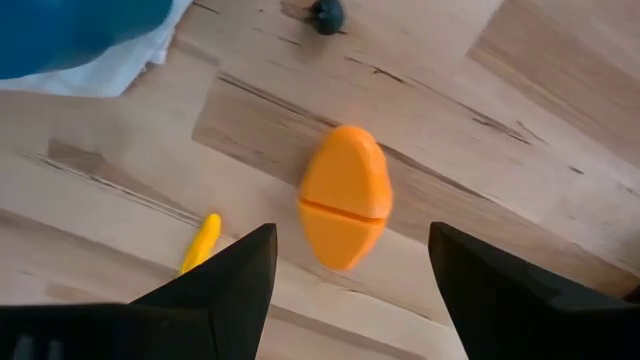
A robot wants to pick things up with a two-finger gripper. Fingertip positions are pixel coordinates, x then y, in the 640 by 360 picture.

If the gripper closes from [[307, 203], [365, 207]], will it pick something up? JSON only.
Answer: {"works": false, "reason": "too_narrow"}

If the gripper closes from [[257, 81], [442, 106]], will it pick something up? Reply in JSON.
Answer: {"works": false, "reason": "misses"}

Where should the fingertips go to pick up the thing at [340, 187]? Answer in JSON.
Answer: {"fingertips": [[280, 170], [395, 203]]}

